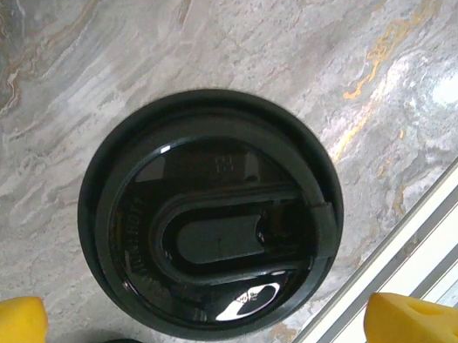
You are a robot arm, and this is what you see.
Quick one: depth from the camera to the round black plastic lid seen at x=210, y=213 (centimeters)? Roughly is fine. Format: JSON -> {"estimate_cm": 10}
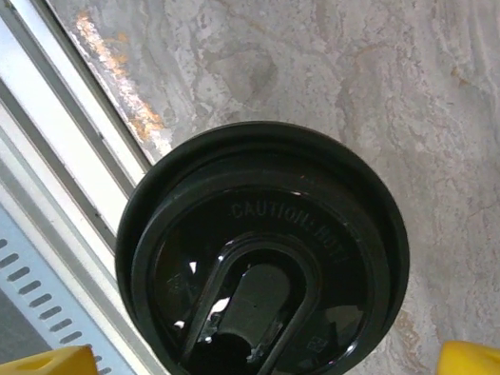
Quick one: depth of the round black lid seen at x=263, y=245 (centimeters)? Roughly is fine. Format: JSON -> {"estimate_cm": 9}
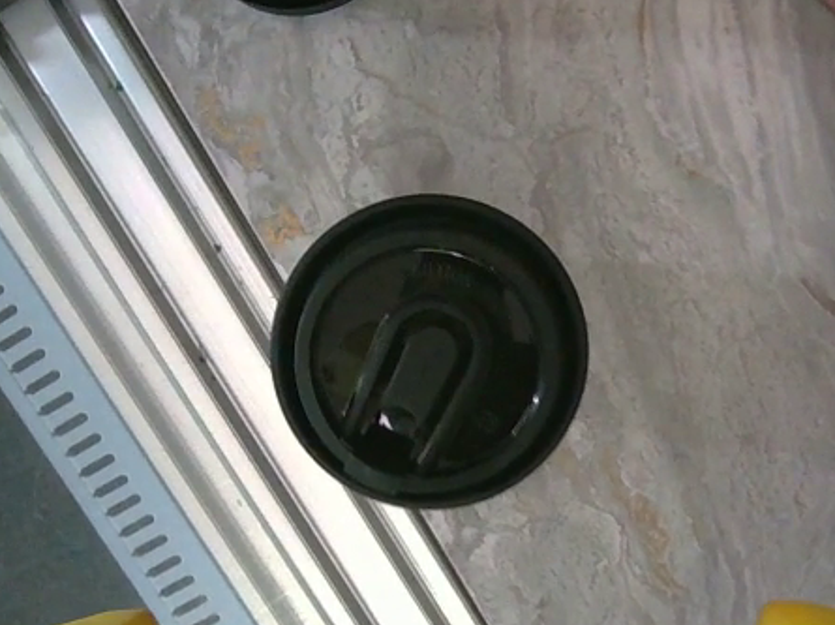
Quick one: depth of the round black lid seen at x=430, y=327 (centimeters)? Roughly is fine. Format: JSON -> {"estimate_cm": 19}
